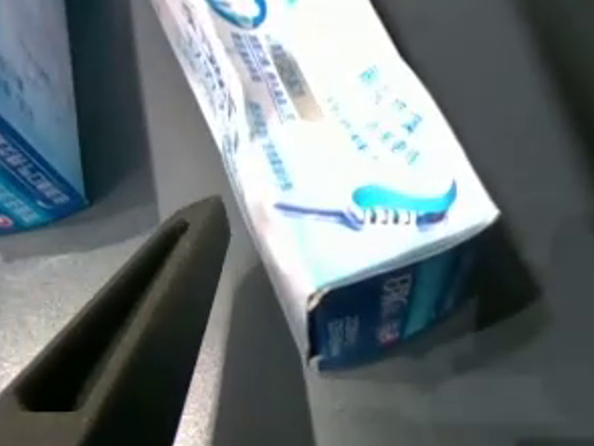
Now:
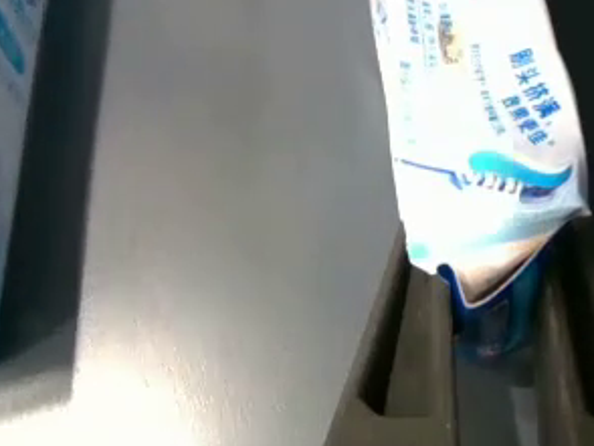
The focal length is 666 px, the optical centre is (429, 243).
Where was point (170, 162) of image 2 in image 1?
hidden
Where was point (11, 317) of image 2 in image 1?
[93, 166]
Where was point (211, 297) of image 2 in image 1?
hidden
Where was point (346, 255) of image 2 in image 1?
hidden
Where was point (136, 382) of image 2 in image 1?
hidden
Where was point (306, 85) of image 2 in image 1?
out of view
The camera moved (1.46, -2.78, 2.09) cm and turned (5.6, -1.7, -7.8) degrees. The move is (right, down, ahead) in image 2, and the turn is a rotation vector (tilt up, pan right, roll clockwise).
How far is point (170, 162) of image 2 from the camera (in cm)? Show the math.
Same point in image 1: hidden, so can't triangulate
Estimated depth: about 15.2 cm
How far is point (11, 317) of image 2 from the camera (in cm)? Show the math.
Same point in image 1: (93, 166)
Lens distortion: small
Without the rotation = (93, 166) rotated by (-5.6, 1.7, 7.8) degrees = (129, 189)
Shift in y = 189 - 317 = -128 px
Pixels from centre = 189 - 243 = -54 px
Depth = (focal length * move down - pixels from centre * move ahead) / shift = (666 * (-2.78) - (-54) * 2.09) / (-128) = (-1851.48 - (-112.86)) / (-128) = -1738.62 / (-128) = 13.6 cm
